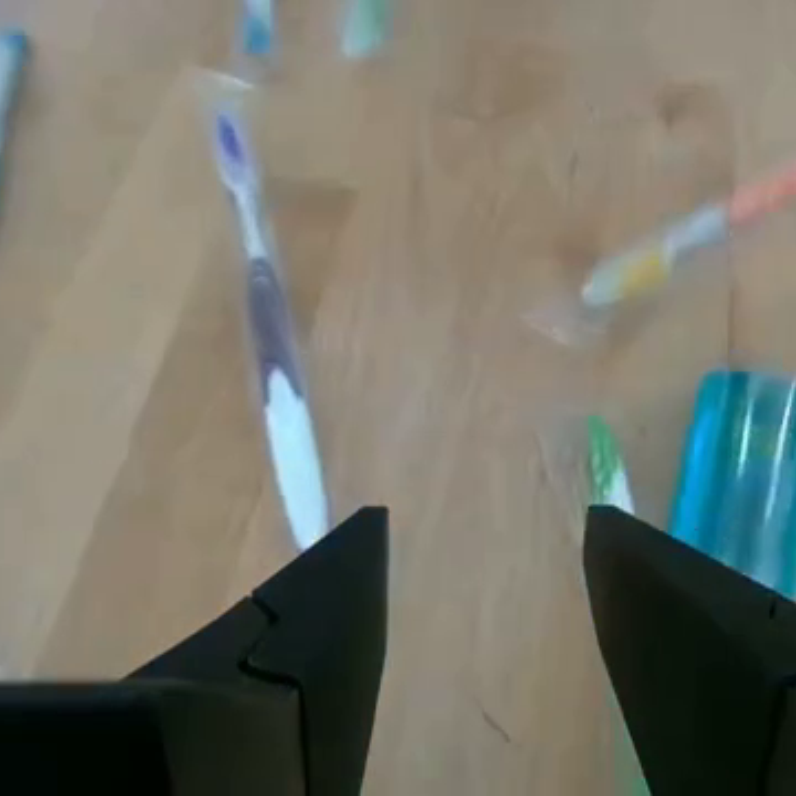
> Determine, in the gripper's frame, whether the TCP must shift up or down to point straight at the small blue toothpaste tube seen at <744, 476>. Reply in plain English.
Move the gripper down.
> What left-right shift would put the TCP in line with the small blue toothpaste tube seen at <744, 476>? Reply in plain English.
8.1cm to the right or so.
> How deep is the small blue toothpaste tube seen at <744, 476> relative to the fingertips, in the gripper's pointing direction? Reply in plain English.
8.5cm from the fingertips.
